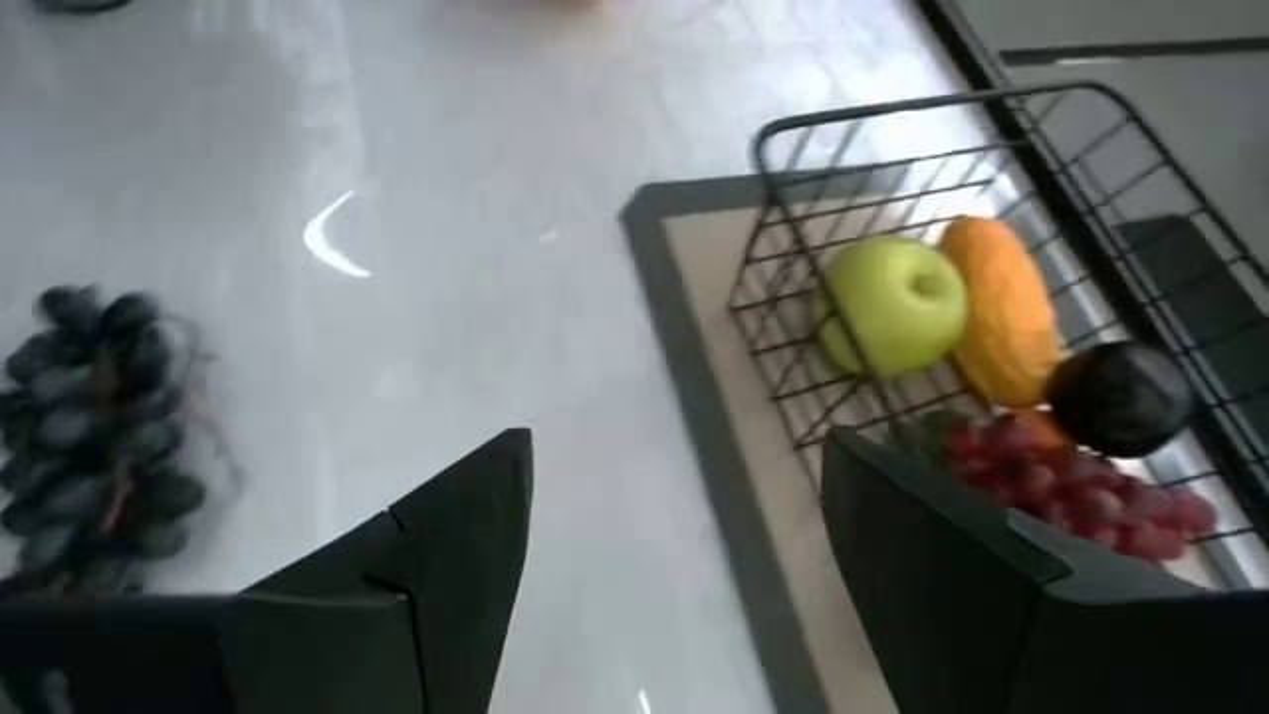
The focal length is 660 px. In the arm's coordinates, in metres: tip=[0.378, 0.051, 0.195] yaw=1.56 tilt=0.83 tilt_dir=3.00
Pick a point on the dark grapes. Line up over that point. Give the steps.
Dark grapes: pixel (100, 397)
Spot straight below the gripper: (589, 596)
Gap right in the picture ≈ -0.193 m
Gap up in the picture ≈ 0.061 m
Picture right, in the arm's axes = (cos(yaw), sin(yaw)) = (cos(1.56), sin(1.56)) = (0.011, 1.000)
Picture up, in the arm's axes = (-sin(yaw), cos(yaw)) = (-1.000, 0.011)
Move = gap right × picture right + gap up × picture up = -0.193 × (0.011, 1.000) + 0.061 × (-1.000, 0.011) = (-0.063, -0.192) m
Target = tip + move = (0.378, 0.051) + (-0.063, -0.192) = (0.315, -0.141) m
Length of the move = √((-0.063)² + (-0.192)²) = 0.202 m
Already lined up (within 0.02 m)? 0.202 ≥ 0.02, so no
